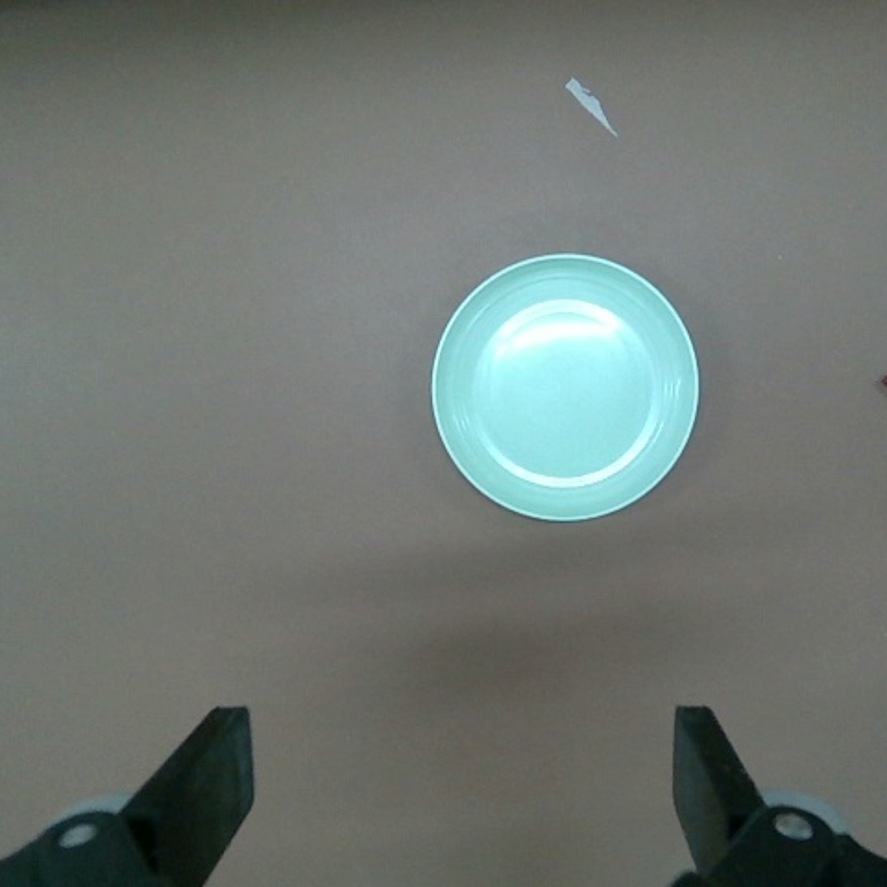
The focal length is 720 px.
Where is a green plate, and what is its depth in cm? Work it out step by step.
Position in the image: (564, 387)
Edge pixels: (433, 388), (699, 388)
Apparent size = 699 - 433 = 266 px
True size ≈ 19.8 cm
Distance from the camera = focal length · true size / apparent size = 720 · 19.8 / 266 = 53.6 cm
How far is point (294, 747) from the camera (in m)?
0.58
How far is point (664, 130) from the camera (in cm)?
53.9
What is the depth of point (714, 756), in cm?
12.6
